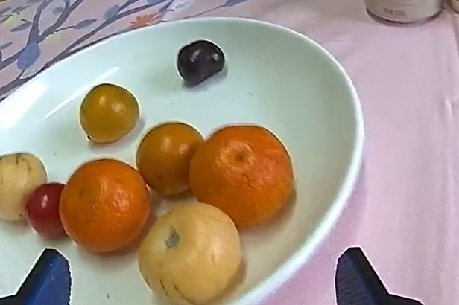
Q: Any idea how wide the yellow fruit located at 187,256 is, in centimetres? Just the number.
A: 4.1
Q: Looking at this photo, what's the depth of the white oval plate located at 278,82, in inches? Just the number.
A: 11.2
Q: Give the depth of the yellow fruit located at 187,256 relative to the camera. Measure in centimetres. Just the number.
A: 17.6
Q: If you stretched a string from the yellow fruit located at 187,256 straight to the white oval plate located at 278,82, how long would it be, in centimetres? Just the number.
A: 14.6
